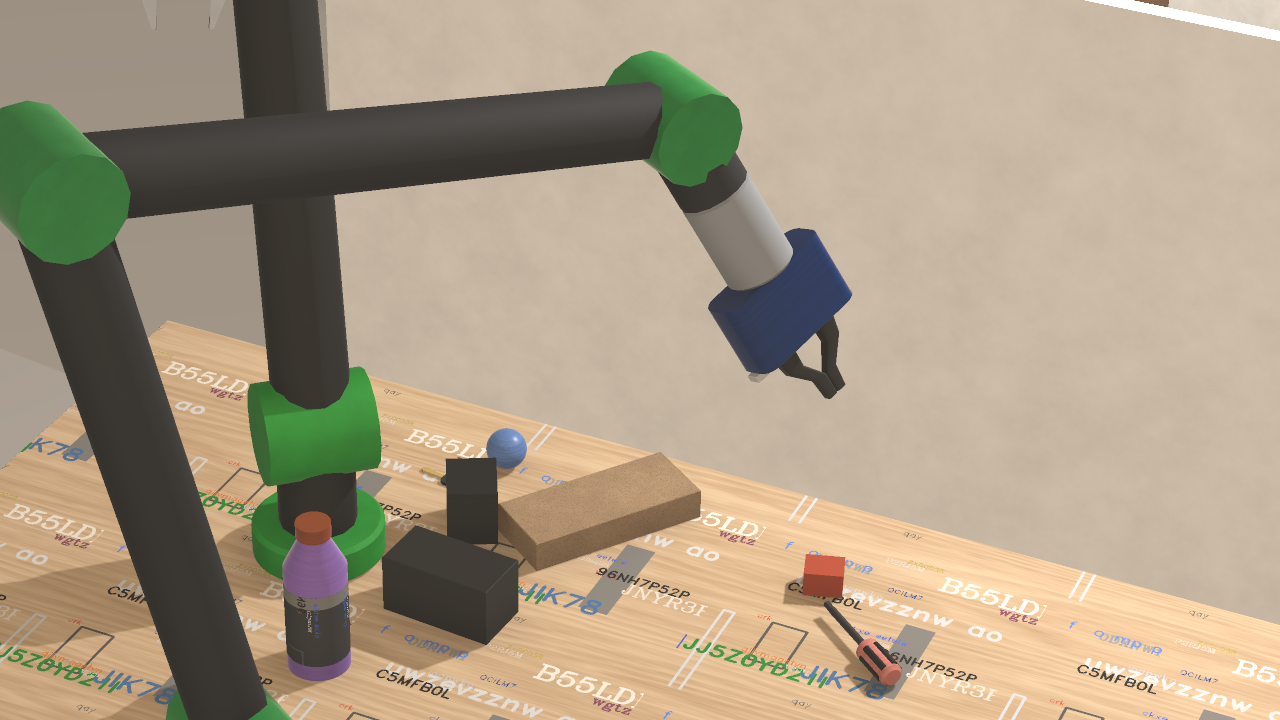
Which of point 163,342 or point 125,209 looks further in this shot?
point 163,342

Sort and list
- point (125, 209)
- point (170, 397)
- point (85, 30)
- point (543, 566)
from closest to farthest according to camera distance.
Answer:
1. point (125, 209)
2. point (543, 566)
3. point (170, 397)
4. point (85, 30)

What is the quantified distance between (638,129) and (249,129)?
36.0cm

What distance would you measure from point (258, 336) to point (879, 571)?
215.3 centimetres

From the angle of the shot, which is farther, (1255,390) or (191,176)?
(1255,390)

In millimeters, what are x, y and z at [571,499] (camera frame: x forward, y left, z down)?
(2820, 62, 125)

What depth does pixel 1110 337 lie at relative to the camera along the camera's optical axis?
308.4 cm

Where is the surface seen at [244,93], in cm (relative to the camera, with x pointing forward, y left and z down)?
(260.3, 32.8, -22.1)

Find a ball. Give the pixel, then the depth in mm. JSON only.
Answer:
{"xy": [506, 448], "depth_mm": 2887}

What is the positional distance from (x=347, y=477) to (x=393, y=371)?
2.536 ft

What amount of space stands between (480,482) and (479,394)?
0.68 meters

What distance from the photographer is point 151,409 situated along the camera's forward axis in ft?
6.94

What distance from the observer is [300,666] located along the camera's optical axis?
2639mm

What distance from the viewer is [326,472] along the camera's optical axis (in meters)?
2.71

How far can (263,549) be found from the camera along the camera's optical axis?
9.037 feet

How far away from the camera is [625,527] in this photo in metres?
2.81

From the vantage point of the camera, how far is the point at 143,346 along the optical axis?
2.10m

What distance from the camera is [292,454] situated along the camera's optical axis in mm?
2684
